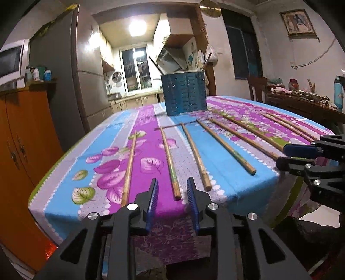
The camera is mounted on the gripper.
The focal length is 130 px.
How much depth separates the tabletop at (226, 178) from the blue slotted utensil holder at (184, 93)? 10.5 in.
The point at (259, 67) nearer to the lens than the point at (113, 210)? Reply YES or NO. NO.
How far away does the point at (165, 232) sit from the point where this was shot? 4.4 in.
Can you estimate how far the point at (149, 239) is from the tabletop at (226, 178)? 4.2 in.
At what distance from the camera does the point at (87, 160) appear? 8.9 in.
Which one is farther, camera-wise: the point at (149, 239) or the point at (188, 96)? The point at (188, 96).
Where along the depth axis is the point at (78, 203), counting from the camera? 4.8 in.
